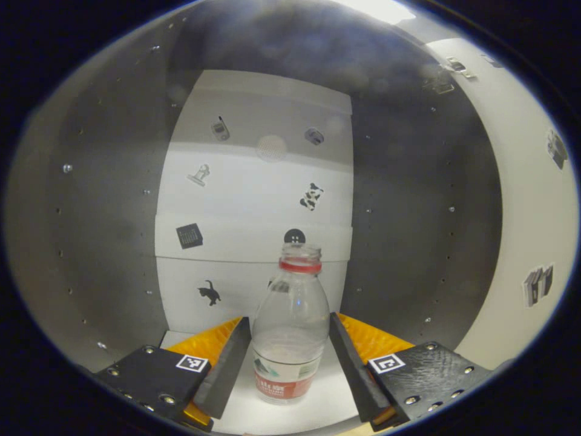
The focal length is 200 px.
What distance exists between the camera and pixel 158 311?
235 millimetres

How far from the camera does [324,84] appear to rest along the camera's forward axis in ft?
1.191

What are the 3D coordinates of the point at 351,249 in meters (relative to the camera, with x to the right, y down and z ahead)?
(0.126, 0.074, 0.377)

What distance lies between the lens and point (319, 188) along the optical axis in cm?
36.5

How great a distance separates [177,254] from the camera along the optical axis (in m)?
0.277

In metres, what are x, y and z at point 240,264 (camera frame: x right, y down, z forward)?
(-0.085, 0.090, 0.313)

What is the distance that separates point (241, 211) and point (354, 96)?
1.384 feet

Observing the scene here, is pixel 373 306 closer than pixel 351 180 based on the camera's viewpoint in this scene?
Yes

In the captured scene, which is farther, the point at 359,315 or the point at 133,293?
the point at 359,315

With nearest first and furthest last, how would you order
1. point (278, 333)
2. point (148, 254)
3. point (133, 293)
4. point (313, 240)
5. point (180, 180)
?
point (278, 333)
point (133, 293)
point (148, 254)
point (180, 180)
point (313, 240)

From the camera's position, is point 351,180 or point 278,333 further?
point 351,180

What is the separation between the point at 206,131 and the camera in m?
0.297

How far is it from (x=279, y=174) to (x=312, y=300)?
0.272m

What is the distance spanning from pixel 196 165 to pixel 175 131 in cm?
9.4

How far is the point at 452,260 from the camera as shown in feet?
0.535

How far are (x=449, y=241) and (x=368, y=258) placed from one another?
0.166m

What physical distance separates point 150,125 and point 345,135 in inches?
15.20

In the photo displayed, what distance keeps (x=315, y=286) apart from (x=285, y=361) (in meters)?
0.071

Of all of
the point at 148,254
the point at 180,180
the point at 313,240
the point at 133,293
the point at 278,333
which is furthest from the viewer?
the point at 313,240

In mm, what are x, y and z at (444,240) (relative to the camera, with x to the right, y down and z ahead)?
(190, 30, 181)

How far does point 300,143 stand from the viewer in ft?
1.169

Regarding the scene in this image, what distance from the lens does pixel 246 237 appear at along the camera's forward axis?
12.51 inches

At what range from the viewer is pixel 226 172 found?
12.18 inches
